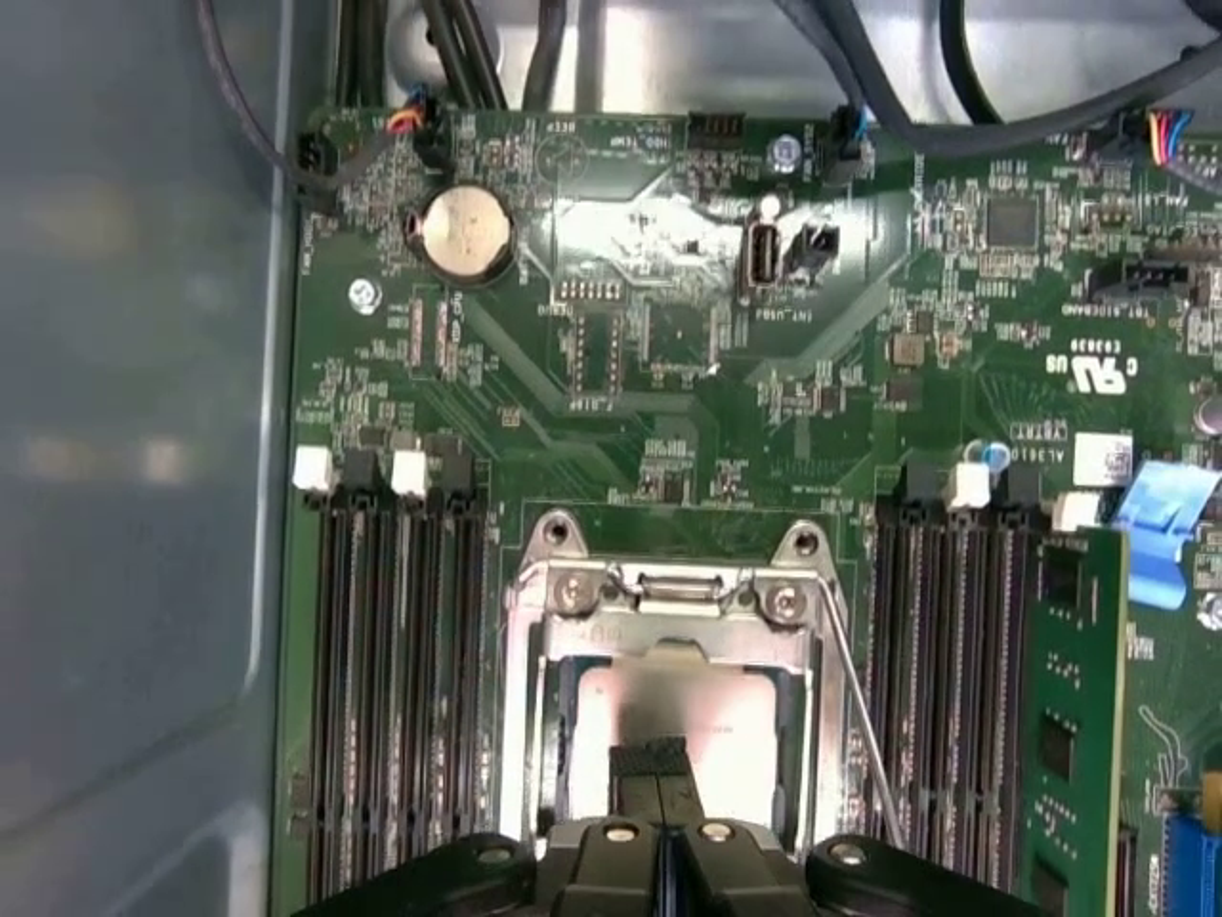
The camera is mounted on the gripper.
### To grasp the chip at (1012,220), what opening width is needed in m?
0.011 m

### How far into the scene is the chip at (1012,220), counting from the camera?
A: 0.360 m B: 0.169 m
B: 0.169 m

